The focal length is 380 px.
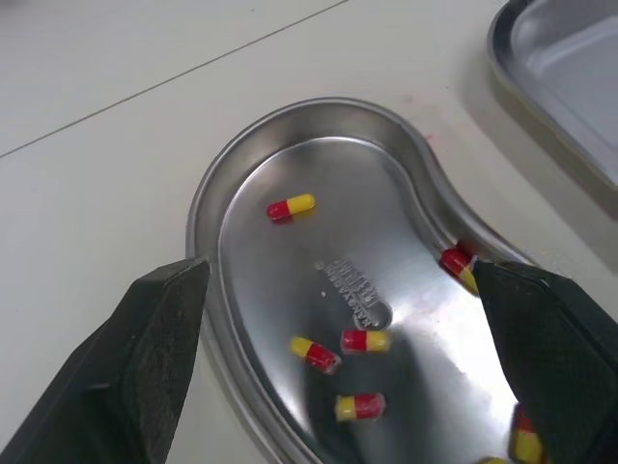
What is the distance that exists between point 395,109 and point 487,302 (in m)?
0.132

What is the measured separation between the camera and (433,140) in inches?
7.38

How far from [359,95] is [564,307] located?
6.63 inches

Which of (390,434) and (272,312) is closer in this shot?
(390,434)

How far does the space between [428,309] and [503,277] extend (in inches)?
2.44

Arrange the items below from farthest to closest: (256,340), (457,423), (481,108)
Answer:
1. (481,108)
2. (256,340)
3. (457,423)

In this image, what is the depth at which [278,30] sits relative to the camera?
25.1 centimetres

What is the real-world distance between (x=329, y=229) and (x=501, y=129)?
0.097 metres

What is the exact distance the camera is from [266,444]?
0.131m

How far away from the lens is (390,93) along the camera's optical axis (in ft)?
0.674

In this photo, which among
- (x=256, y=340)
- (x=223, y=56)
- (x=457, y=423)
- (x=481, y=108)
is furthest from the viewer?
(x=223, y=56)

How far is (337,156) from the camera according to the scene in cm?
18.3

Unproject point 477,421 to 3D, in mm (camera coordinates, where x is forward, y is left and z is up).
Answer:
(126, -55, -64)

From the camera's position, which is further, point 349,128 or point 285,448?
point 349,128

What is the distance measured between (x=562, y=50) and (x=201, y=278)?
0.711 feet

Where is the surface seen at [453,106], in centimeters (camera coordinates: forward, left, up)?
(19.4, -7.2, 6.3)

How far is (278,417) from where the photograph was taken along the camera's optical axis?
139mm

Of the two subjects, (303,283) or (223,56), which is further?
(223,56)

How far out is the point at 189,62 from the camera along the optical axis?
252mm

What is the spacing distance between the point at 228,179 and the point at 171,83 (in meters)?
0.111

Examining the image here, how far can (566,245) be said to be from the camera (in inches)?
6.00

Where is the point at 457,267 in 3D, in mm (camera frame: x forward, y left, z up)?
(147, -56, -14)

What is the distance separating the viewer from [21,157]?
240mm
